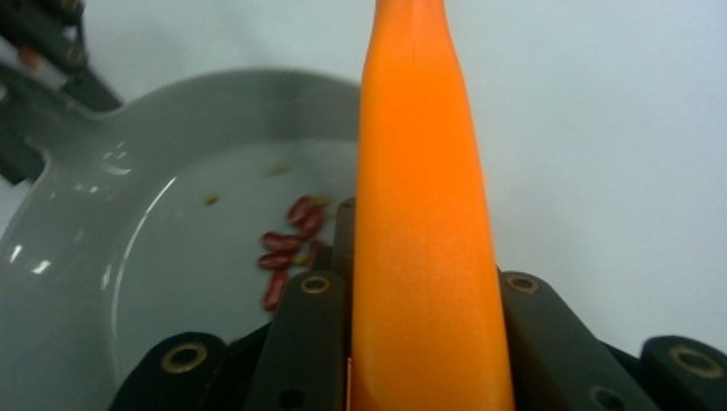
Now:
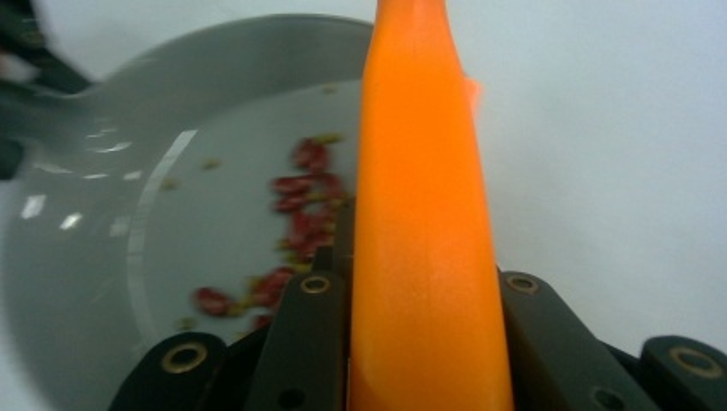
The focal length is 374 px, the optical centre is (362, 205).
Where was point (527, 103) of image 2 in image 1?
[508, 197]
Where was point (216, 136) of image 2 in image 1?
[215, 176]
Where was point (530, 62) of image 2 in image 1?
[520, 154]
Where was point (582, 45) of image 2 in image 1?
[571, 145]
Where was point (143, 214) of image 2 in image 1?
[134, 244]
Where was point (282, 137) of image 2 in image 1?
[275, 189]
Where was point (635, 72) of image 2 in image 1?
[614, 183]
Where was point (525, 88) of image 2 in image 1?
[509, 180]
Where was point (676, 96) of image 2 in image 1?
[647, 216]
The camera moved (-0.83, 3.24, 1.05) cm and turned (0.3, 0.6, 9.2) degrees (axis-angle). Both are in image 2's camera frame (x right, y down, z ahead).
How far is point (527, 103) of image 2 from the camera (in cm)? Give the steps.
Match in image 1: (508, 197)
Lens distortion: small
With the camera's turn undone = (508, 197) rotated by (-0.3, -0.6, -9.2) degrees = (501, 176)
Shift in y = 176 - 103 = 73 px
Pixels from centre = 176 - 205 = -29 px
Depth = (focal length * move down - pixels from centre * move ahead) / shift = (374 * 3.24 - (-29) * 1.05) / 73 = (1211.76 - (-30.45)) / 73 = 1242.21 / 73 = 17.0 cm
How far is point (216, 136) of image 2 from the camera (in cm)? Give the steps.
Match in image 1: (215, 176)
Lens distortion: small
With the camera's turn undone = (215, 176) rotated by (-0.3, -0.6, -9.2) degrees = (208, 202)
Shift in y = 202 - 136 = 66 px
Pixels from centre = 202 - 205 = -3 px
Depth = (focal length * move down - pixels from centre * move ahead) / shift = (374 * 3.24 - (-3) * 1.05) / 66 = (1211.76 - (-3.15)) / 66 = 1214.91 / 66 = 18.4 cm
